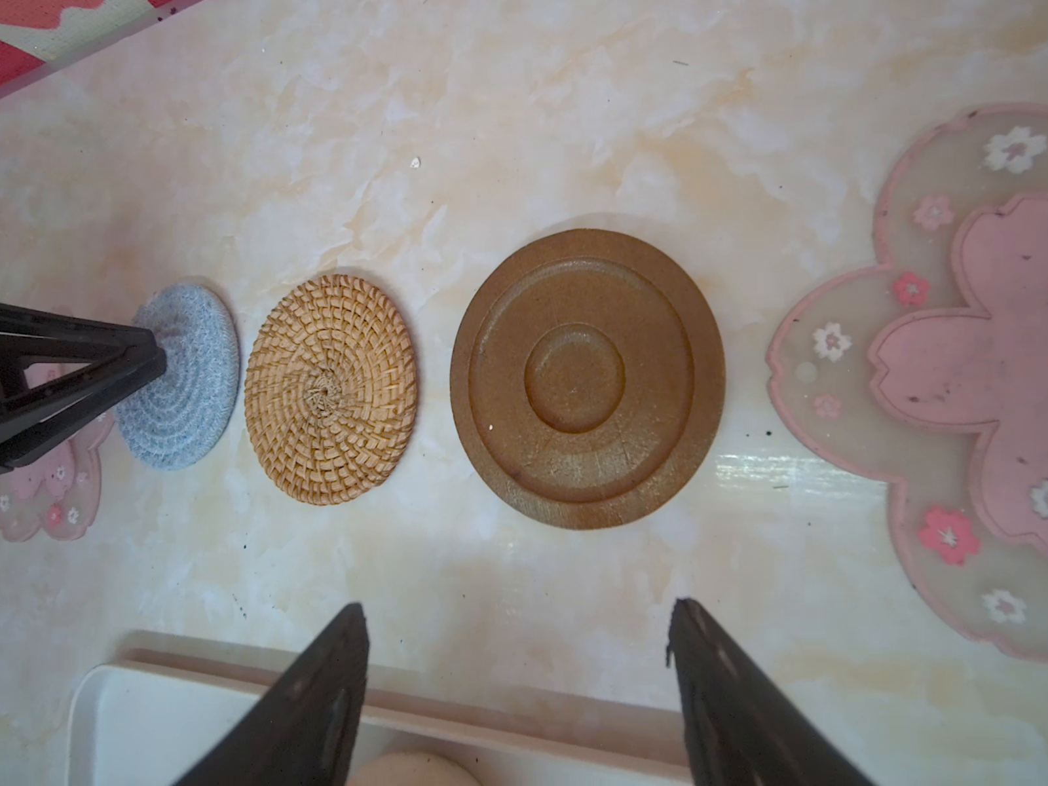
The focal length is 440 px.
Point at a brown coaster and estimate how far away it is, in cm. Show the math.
Location: (588, 367)
Edges: (450, 379), (724, 379)
Size in pixels = 724 - 450 = 274 px
Physical size: about 10.7 cm
Distance = focal length * physical size / size in pixels = 440 * 10.7 / 274 = 17.2 cm
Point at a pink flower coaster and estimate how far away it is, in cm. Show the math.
Location: (955, 364)
Edges: (954, 120), (954, 627)
Size in pixels = 627 - 120 = 507 px
Physical size: about 15.3 cm
Distance = focal length * physical size / size in pixels = 440 * 15.3 / 507 = 13.3 cm
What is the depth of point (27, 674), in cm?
28.8
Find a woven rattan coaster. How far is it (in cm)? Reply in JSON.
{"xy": [331, 374], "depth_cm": 22.1}
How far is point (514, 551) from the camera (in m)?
0.18
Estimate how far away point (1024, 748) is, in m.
0.13
